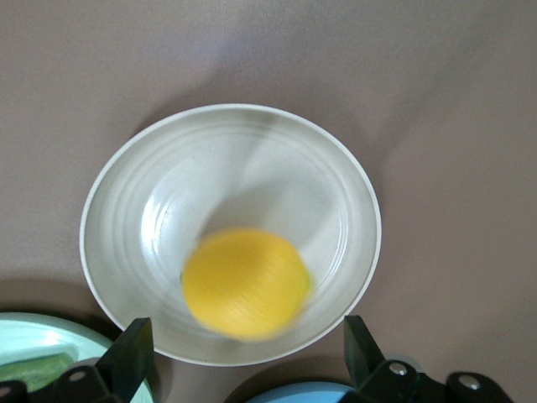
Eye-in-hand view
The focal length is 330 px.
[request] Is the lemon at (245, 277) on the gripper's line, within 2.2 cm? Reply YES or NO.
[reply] YES
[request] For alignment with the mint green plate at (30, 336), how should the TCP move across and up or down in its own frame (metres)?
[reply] It's 0.170 m left and 0.050 m down in the gripper's frame.
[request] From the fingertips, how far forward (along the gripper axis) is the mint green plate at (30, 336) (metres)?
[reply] 0.076 m or so.
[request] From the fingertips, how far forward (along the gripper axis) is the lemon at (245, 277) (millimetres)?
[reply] Around 35 mm forward.
